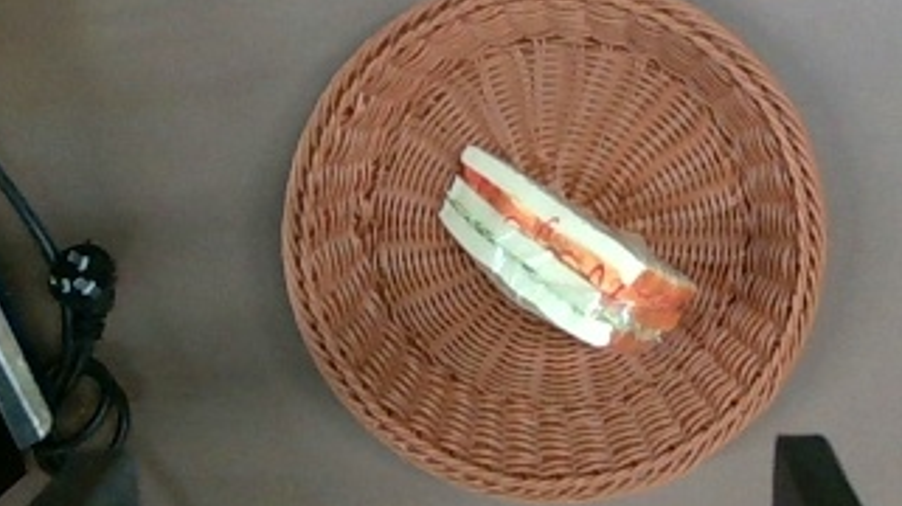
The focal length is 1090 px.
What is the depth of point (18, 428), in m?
0.589
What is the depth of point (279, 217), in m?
0.647
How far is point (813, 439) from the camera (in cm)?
14.6
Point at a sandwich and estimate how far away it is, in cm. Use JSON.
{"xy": [566, 248], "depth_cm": 54.2}
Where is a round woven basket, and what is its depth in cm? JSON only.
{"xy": [383, 333], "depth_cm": 62.4}
